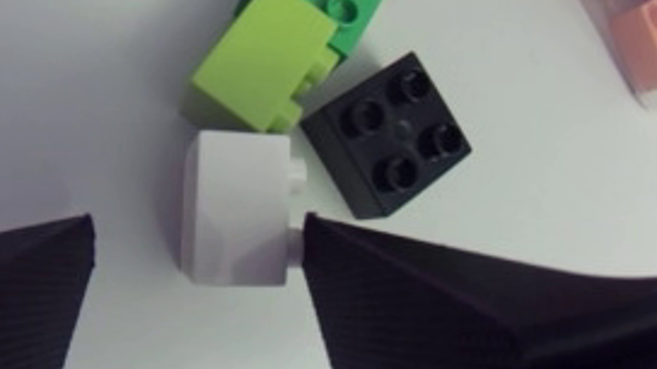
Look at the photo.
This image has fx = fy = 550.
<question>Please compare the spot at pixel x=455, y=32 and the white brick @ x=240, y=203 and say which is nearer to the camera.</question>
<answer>white brick @ x=240, y=203</answer>
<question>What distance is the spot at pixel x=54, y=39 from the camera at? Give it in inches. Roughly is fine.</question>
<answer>5</answer>
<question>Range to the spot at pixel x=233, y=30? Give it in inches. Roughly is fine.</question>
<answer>4</answer>
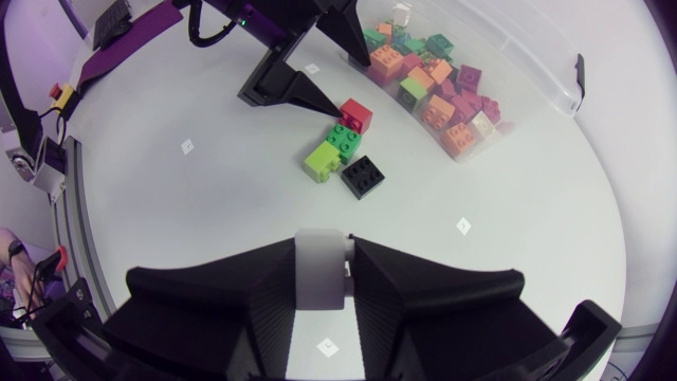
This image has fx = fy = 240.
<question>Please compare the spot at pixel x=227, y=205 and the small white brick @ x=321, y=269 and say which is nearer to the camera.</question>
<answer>small white brick @ x=321, y=269</answer>
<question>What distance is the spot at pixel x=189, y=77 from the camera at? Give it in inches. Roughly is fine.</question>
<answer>12</answer>
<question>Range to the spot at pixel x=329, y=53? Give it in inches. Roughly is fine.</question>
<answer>13</answer>
